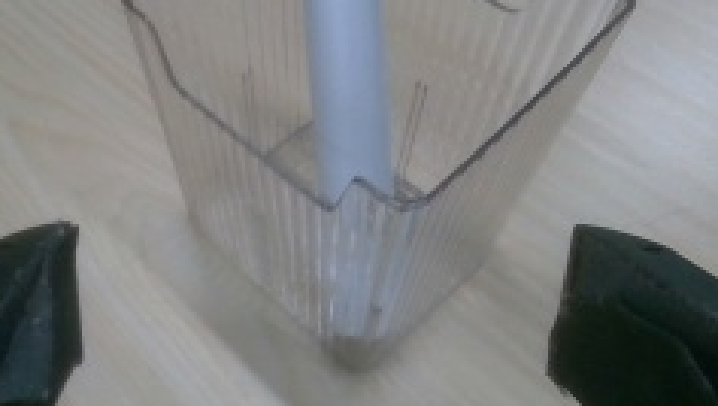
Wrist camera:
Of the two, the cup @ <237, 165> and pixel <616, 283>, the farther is the cup @ <237, 165>.
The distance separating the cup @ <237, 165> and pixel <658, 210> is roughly 19 centimeters.
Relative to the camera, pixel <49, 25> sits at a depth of 33 centimeters.
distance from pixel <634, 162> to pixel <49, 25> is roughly 29 centimeters
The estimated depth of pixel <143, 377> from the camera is 22 centimeters.
